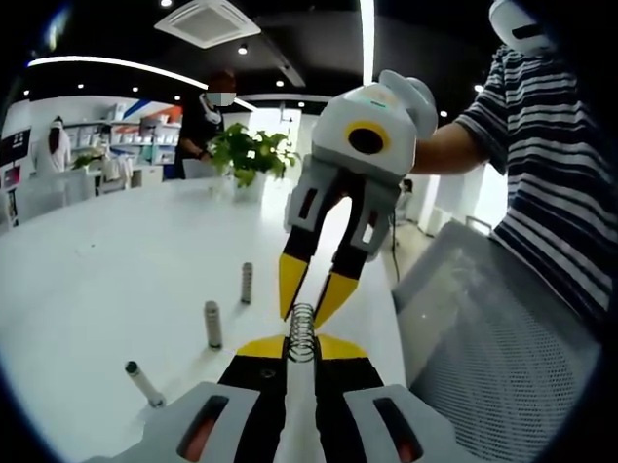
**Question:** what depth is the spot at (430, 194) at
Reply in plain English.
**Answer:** About 4143mm from the camera.

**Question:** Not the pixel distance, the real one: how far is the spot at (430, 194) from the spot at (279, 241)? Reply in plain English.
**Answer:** Close to 4752mm.

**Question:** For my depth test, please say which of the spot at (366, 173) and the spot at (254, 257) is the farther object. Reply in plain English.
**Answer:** The spot at (254, 257).

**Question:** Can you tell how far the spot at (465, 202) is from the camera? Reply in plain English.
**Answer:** About 3508mm from the camera.

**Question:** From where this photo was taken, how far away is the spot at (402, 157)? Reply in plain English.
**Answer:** Maybe 122mm.

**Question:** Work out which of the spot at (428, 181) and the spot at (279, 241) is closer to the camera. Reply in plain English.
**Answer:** The spot at (279, 241), it seems.

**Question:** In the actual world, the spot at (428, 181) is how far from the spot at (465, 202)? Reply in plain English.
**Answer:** My estimate is 1050mm.

